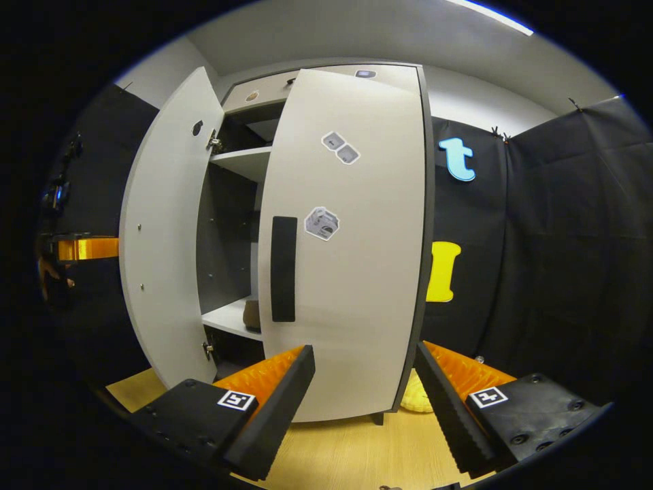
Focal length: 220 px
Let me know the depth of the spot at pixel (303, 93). About 0.304 meters
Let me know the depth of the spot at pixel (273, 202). About 0.307 meters
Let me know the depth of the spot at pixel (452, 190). About 0.836 meters
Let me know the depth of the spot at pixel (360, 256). About 0.318 meters
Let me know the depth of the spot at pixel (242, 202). About 0.670 meters
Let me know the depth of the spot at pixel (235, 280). About 0.649 meters
